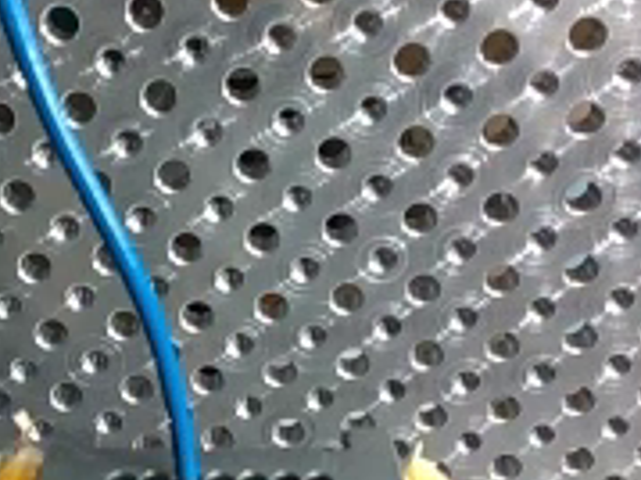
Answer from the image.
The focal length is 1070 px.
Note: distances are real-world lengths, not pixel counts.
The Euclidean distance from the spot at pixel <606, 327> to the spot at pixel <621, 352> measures 10 mm.
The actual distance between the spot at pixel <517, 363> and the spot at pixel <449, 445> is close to 31 mm.
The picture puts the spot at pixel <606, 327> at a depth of 296 mm.
